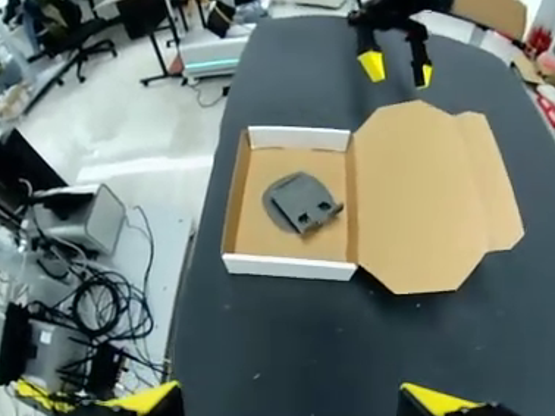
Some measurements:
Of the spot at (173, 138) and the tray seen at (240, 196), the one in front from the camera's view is the tray seen at (240, 196).
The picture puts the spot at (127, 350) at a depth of 91.5 cm.
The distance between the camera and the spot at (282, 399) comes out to 27.7 cm.
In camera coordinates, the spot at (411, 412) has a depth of 7.6 cm.
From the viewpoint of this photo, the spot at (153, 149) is 155.7 cm away.
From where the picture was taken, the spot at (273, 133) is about 42.3 cm away.
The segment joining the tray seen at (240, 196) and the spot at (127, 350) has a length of 87.3 cm.
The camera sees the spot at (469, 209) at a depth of 28.2 cm.
